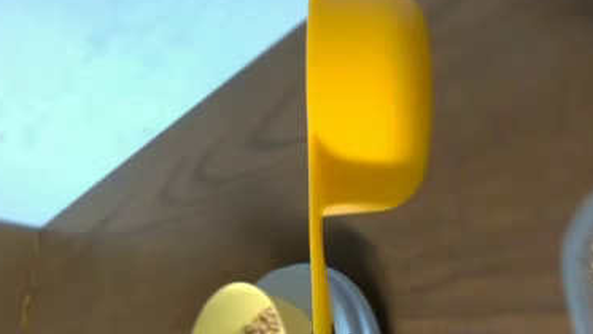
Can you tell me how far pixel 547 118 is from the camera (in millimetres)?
314

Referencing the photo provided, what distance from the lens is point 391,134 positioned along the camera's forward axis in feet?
0.396

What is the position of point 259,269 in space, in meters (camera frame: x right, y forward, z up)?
(-0.034, 0.484, -0.097)

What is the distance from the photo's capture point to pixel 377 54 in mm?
120

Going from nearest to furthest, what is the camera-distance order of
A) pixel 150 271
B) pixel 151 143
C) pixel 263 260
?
pixel 263 260, pixel 150 271, pixel 151 143

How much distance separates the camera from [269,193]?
0.506m

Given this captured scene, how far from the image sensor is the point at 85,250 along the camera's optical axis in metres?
0.831

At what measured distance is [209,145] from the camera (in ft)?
2.025

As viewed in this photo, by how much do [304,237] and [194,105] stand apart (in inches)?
11.60

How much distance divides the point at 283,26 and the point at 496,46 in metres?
0.250

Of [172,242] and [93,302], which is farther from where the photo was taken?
[93,302]

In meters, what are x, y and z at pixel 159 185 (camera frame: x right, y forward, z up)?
(-0.179, 0.689, -0.025)

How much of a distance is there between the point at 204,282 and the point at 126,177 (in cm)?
29.5

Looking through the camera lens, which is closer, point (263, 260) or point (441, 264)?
point (441, 264)

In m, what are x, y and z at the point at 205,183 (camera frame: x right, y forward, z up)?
(-0.104, 0.601, -0.020)

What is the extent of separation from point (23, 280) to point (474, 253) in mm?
942

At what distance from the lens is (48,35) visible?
552mm

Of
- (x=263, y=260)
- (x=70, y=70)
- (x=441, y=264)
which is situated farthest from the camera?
(x=70, y=70)

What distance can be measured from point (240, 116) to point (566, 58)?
34.9cm

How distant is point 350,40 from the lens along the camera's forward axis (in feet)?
0.395

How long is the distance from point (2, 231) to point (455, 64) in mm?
943

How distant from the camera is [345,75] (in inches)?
4.68

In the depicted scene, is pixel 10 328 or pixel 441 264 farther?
pixel 10 328
